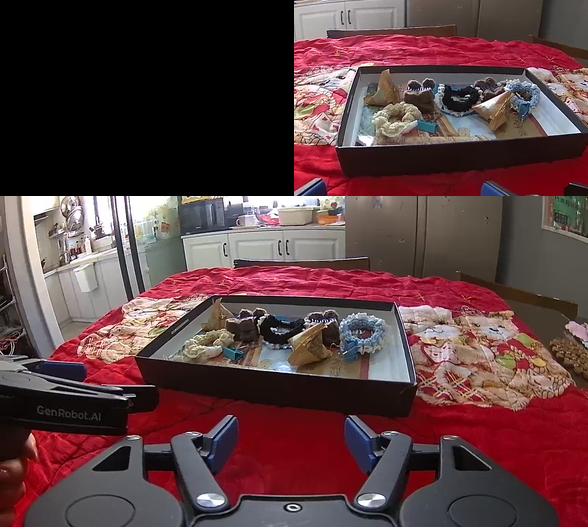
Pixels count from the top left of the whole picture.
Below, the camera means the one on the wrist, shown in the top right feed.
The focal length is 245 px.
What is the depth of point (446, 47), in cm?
61.4
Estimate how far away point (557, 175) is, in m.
0.251
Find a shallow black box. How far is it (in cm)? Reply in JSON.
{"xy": [462, 158], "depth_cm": 25.2}
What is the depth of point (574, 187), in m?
0.150
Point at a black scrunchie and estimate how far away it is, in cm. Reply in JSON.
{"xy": [458, 99], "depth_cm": 35.2}
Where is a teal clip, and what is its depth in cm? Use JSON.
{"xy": [427, 126], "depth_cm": 31.2}
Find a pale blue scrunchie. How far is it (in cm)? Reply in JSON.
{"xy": [524, 93], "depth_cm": 37.3}
